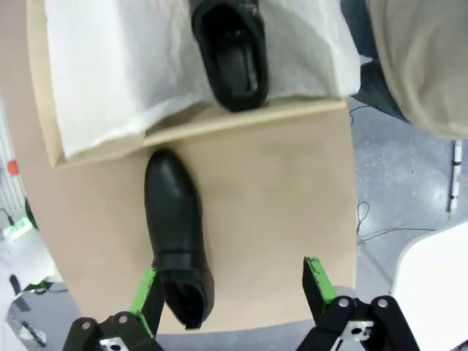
Judging by the image, how wide do you think the black shoe at (172, 204) is? [centimetres]
around 7.5cm

What distance is the black shoe at (172, 204) from the camera at? [centimetres]
around 34.9cm

